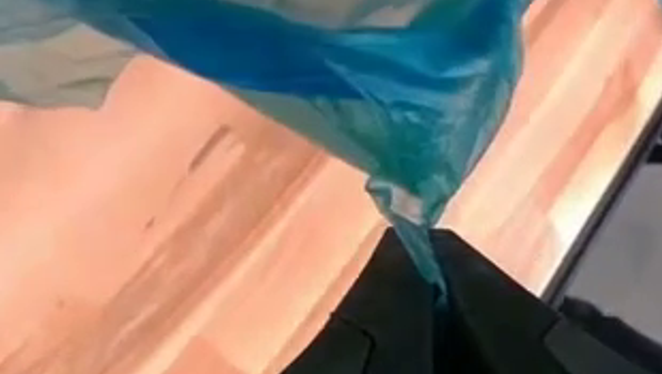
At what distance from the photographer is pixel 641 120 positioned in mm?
523

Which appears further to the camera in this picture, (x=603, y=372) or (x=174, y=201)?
(x=174, y=201)

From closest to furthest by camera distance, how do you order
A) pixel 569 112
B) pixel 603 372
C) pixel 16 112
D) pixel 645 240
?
pixel 603 372, pixel 16 112, pixel 569 112, pixel 645 240

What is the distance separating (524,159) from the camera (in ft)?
1.498

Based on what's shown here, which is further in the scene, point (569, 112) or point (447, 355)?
point (569, 112)

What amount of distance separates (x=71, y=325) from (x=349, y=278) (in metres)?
0.147

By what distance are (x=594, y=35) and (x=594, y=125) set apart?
6.5 centimetres

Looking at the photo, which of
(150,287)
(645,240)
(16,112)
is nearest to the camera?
(16,112)

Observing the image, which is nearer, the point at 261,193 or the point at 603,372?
the point at 603,372

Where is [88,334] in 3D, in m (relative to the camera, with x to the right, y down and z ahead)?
(-0.108, 0.065, 0.320)

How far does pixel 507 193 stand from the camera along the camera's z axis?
451mm

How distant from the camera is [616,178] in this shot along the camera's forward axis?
1.674 ft

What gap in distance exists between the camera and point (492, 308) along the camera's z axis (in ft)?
0.248

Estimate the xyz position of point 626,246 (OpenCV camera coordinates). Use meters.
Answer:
(0.752, 0.151, 1.730)

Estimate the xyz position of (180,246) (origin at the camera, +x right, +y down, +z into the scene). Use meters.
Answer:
(-0.072, 0.028, 0.339)

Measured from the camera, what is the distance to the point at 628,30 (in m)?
0.504

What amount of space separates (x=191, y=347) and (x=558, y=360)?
30.3 cm

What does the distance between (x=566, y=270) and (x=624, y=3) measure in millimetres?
204

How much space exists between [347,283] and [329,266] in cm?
1.6

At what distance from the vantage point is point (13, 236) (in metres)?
0.299

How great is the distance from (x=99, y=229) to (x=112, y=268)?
0.019 meters

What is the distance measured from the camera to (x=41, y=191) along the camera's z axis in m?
0.303

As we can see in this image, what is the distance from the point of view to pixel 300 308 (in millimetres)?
377
